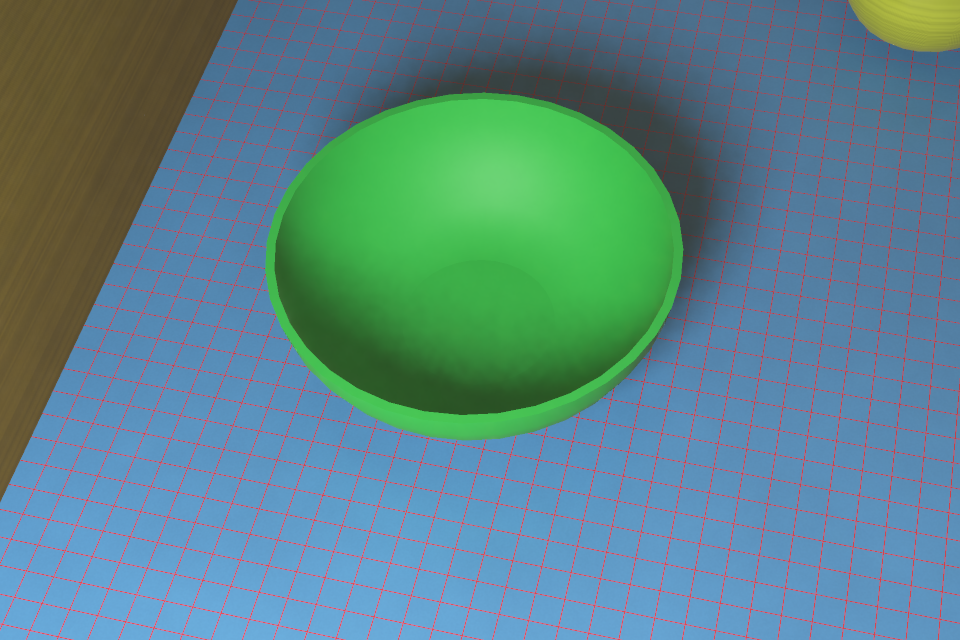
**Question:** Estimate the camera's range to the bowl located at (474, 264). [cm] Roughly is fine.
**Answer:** 56 cm

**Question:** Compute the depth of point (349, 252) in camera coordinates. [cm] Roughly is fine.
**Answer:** 55 cm

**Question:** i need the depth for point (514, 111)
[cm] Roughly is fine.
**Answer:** 55 cm

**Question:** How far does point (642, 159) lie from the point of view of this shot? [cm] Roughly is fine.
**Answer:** 53 cm

